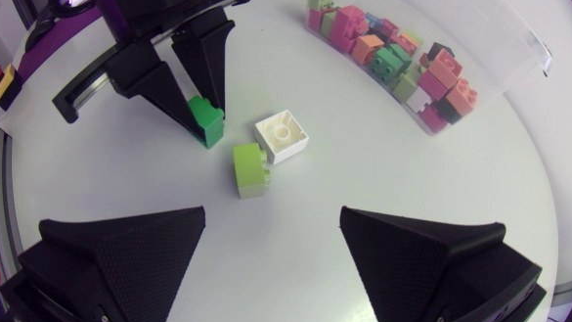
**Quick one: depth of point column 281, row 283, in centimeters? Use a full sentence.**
The z-distance from the camera to point column 281, row 283 is 15.0 cm.

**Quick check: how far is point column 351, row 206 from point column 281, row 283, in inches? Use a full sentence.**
The vector from point column 351, row 206 to point column 281, row 283 has a length of 3.4 in.

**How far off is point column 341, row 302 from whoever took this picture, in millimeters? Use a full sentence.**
The estimated depth of point column 341, row 302 from the camera is 148 mm.

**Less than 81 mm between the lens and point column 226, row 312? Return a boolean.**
false

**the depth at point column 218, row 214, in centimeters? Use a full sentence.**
Along the camera's viewing axis, point column 218, row 214 is 16.5 cm out.

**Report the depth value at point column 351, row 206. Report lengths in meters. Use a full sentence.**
From the lens, point column 351, row 206 is about 0.182 m away.

